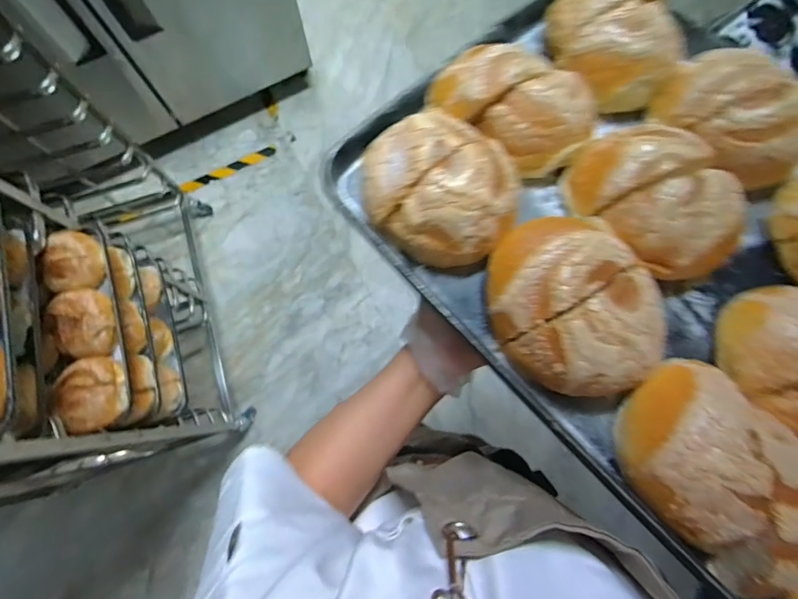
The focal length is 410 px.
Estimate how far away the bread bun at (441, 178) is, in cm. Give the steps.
Opposite edges: (440, 109), (441, 269)
Real size ~ 12.9 cm
Apparent size = sqrt((441 - 440)**2 + (269 - 109)**2) = 160 px
Distance = focal length * real size / apparent size = 410 * 12.9 / 160 = 33.1 cm
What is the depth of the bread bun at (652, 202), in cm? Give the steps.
Opposite edges: (588, 142), (733, 253)
Real size ~ 15.2 cm
Apparent size = sqrt((733 - 588)**2 + (253 - 142)**2) = 183 px
Distance = focal length * real size / apparent size = 410 * 15.2 / 183 = 34.1 cm
